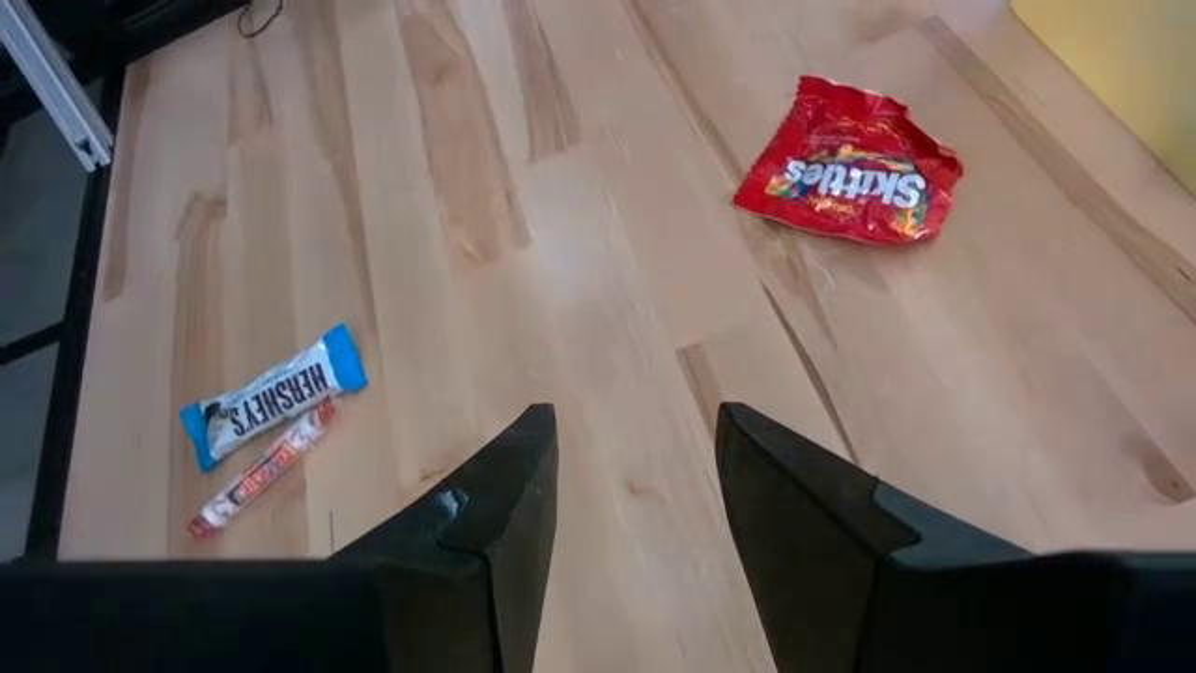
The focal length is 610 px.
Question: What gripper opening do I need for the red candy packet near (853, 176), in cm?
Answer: 7.9cm

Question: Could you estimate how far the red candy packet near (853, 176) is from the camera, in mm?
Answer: 252mm

